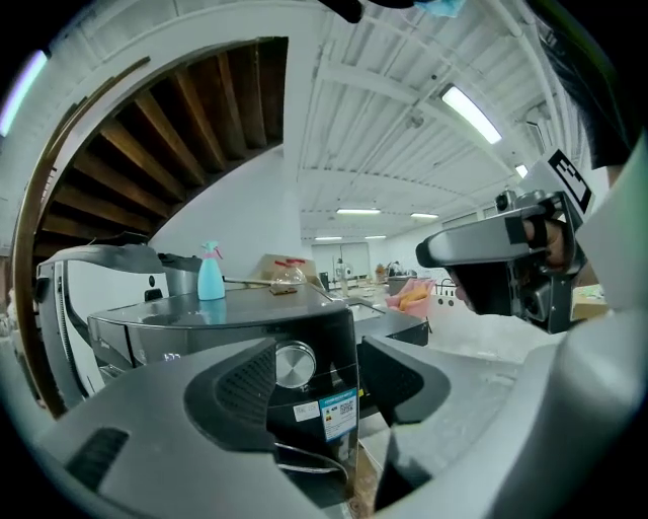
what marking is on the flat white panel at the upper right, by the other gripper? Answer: black and white square marker pattern
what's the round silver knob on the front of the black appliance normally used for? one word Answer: Adjusting
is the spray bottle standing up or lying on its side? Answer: The spray bottle is standing upright.
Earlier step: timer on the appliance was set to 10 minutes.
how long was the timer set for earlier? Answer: The timer was set to 10 minutes.
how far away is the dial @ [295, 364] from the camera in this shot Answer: 0.18 m
